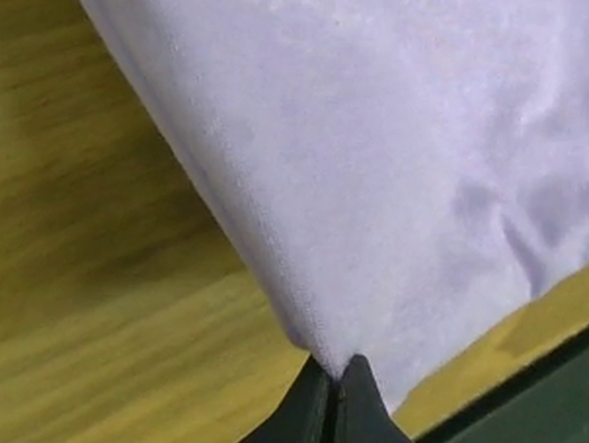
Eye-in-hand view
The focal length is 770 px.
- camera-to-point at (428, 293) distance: 18.6 cm
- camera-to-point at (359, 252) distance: 17.5 cm
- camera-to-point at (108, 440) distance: 20.9 cm
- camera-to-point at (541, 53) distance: 21.8 cm
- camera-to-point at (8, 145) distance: 17.8 cm
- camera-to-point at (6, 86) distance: 17.5 cm
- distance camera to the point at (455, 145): 20.4 cm
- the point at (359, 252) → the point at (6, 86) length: 8.6 cm
